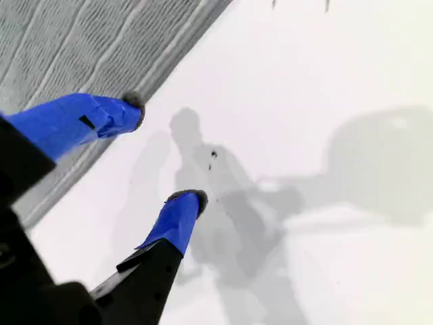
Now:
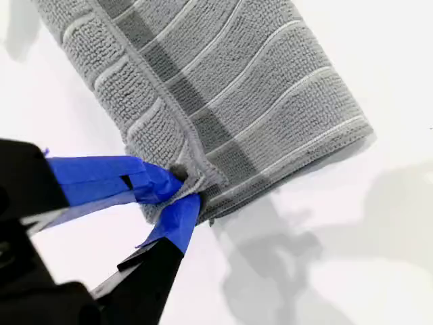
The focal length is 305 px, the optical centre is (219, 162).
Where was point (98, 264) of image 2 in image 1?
out of view
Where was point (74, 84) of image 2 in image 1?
out of view
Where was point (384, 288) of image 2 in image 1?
hidden
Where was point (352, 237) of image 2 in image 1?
[117, 255]
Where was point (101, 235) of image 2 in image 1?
out of view
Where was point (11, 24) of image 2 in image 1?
out of view
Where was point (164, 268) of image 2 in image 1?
on the gripper
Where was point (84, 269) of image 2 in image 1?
out of view
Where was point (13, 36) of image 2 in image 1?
out of view
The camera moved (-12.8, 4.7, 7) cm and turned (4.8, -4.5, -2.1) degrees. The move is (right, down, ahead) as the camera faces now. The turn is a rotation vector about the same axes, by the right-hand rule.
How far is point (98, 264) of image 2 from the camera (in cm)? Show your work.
In image 1: out of view, so can't triangulate
Depth by eye ≈ 27.1 cm
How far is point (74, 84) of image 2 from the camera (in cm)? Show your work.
In image 1: out of view, so can't triangulate
Depth by eye ≈ 23.2 cm
